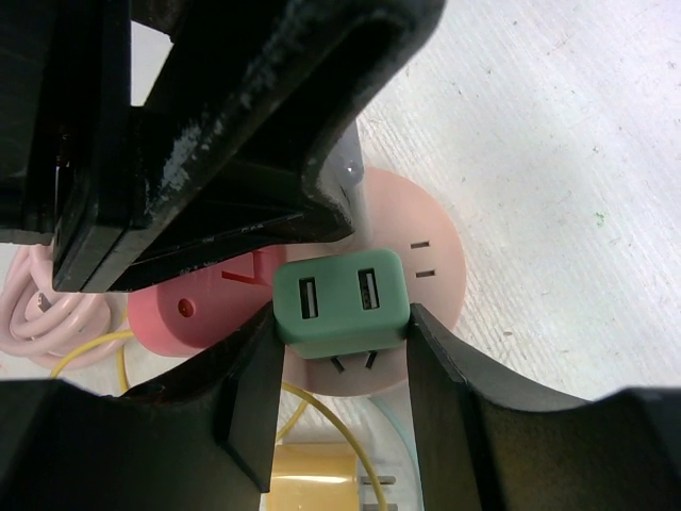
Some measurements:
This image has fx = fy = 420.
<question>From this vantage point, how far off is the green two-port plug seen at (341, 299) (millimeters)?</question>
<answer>119 millimeters</answer>
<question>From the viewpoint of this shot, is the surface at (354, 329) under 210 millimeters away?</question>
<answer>Yes</answer>
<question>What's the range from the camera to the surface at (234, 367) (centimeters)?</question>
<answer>8.7 centimeters</answer>
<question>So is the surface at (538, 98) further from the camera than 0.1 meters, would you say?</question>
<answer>Yes</answer>
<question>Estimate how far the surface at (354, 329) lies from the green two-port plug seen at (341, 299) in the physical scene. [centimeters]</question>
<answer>0.9 centimeters</answer>
